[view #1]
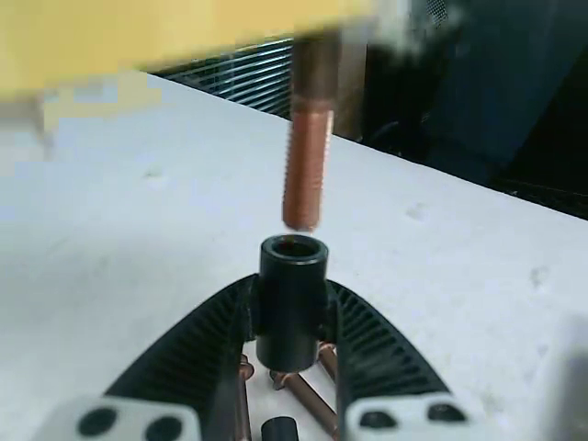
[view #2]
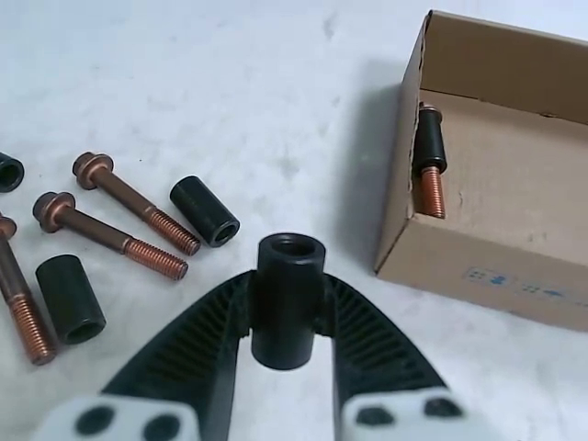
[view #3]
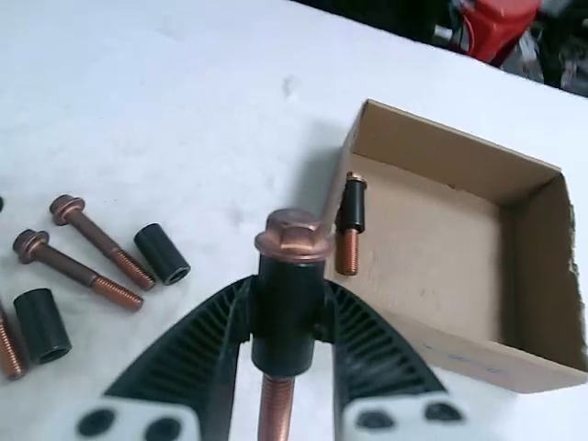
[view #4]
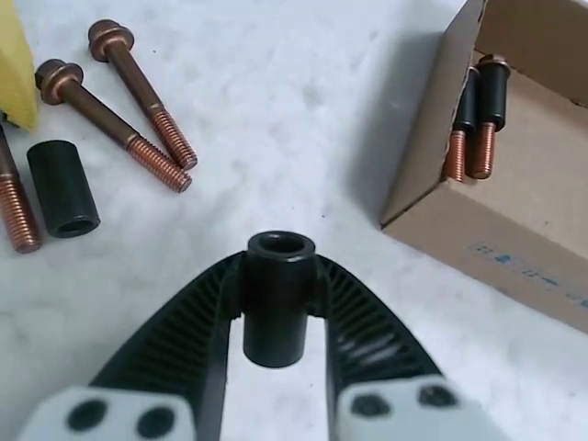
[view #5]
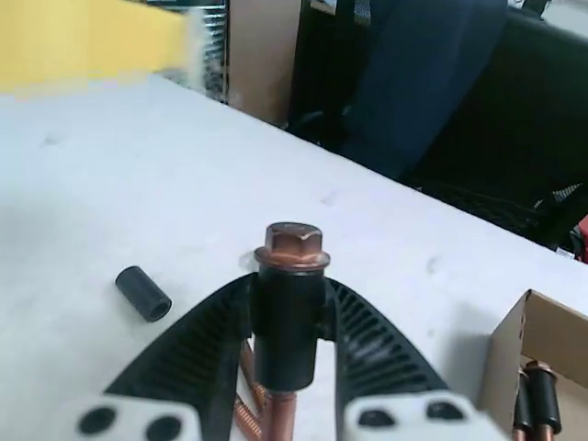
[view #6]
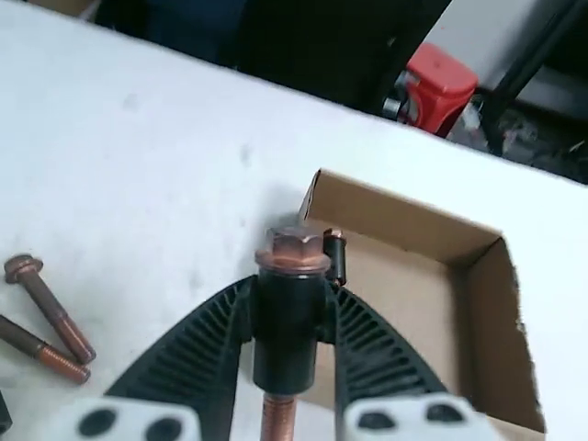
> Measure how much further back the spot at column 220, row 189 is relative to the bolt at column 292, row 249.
approx. 8.1 in
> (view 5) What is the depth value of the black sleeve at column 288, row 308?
approx. 4.4 in
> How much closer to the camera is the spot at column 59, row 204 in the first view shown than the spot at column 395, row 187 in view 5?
2.6 in
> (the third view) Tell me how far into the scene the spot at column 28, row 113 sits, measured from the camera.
approx. 11.0 in
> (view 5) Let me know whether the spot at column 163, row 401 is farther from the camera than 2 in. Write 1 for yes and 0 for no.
1
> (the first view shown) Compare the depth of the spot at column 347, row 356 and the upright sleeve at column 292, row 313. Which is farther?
the upright sleeve at column 292, row 313
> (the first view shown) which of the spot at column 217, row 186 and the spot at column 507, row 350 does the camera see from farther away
the spot at column 217, row 186
